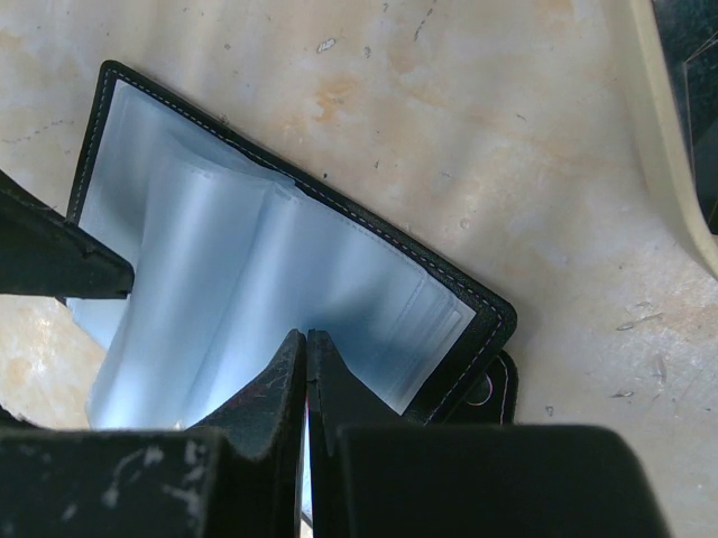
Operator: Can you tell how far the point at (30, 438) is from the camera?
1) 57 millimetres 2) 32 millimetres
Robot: 2) 32 millimetres
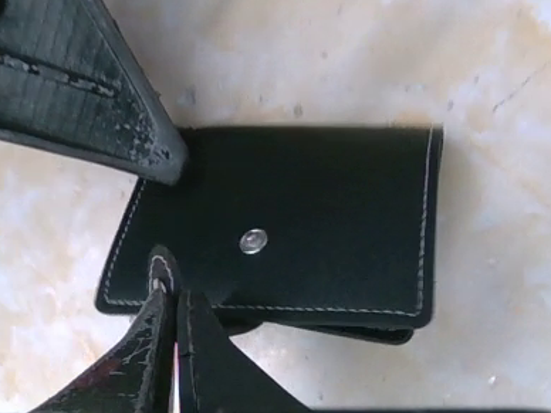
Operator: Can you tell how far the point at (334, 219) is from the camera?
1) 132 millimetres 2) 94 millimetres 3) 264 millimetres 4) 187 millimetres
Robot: 4) 187 millimetres
